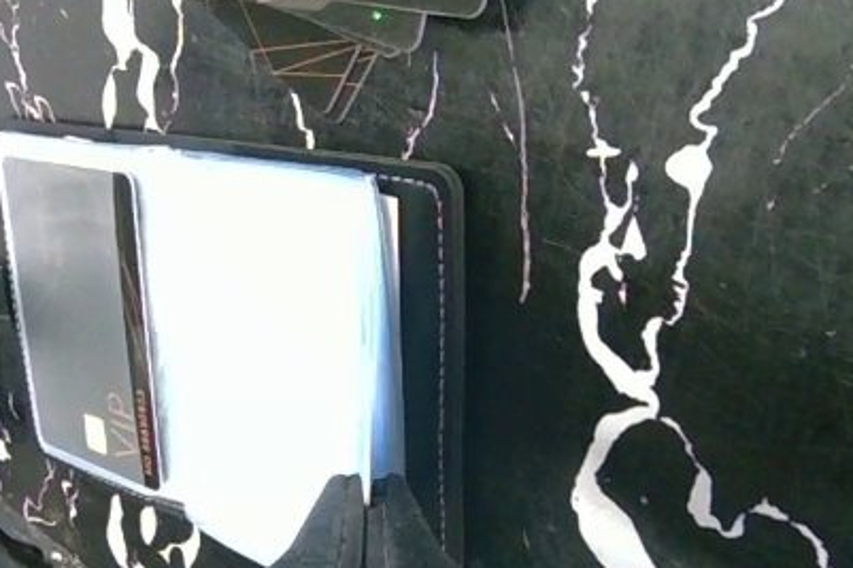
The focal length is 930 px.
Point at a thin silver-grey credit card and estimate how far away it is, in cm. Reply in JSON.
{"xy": [67, 205], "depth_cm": 23.5}
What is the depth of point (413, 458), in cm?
19.2
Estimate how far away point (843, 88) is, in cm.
13.0
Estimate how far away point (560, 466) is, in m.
0.179
